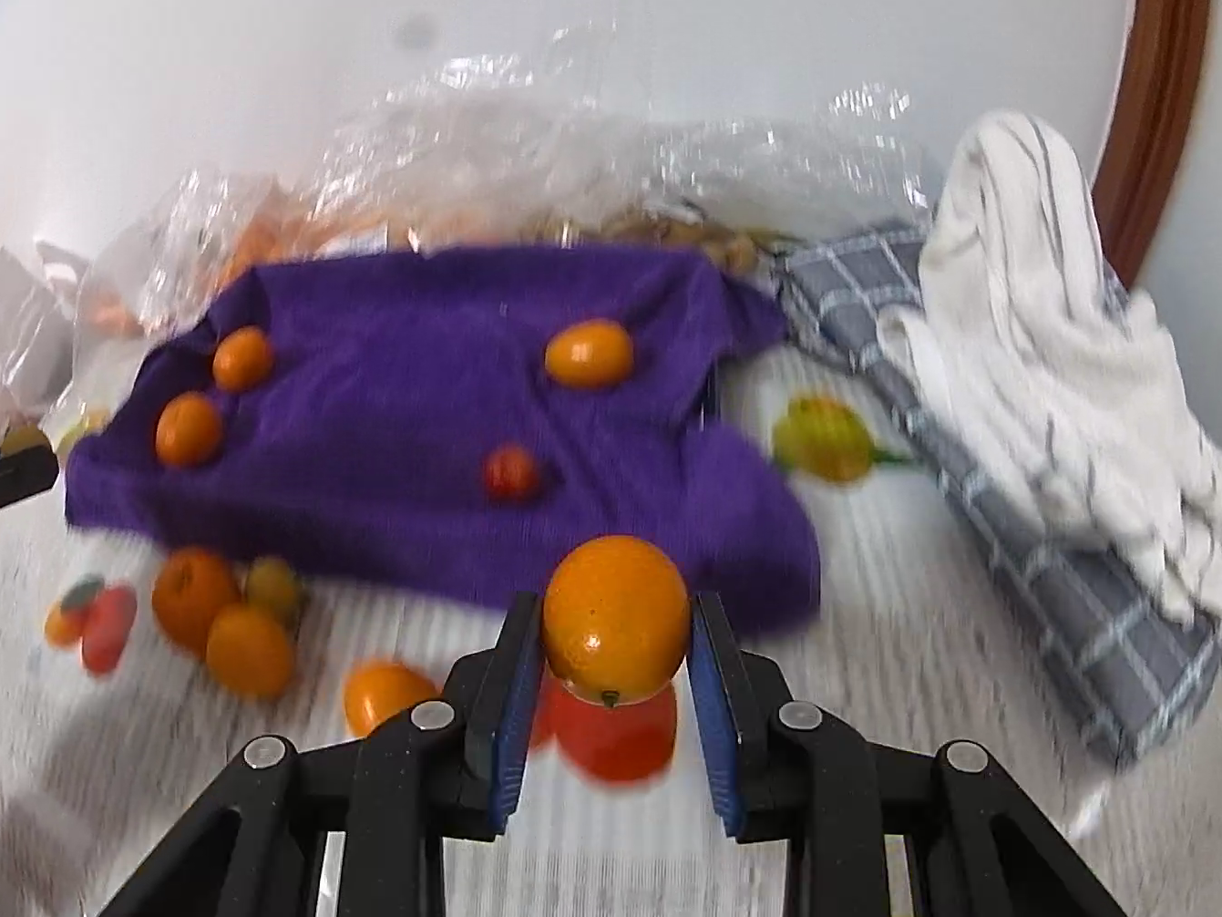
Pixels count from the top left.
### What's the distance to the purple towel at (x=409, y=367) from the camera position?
29.2 centimeters

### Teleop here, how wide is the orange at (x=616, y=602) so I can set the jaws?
2.9 centimeters

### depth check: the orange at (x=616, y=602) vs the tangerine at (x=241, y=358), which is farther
the tangerine

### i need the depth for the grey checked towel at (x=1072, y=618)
15.4 centimeters

